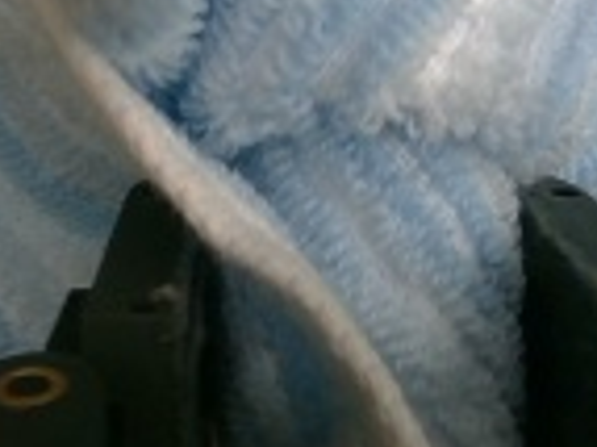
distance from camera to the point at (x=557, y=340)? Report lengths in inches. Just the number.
3.3
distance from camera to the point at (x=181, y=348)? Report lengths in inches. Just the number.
3.0
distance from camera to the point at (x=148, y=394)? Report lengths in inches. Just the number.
2.9
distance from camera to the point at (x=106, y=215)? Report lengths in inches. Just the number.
3.8
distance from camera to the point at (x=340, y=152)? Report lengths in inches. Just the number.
3.6
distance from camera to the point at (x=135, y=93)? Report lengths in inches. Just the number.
3.5
